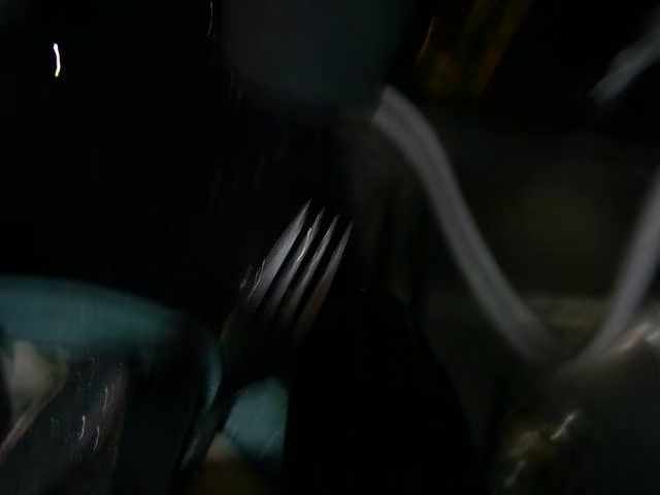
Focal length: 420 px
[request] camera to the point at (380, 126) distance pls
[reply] About 27.8 cm.
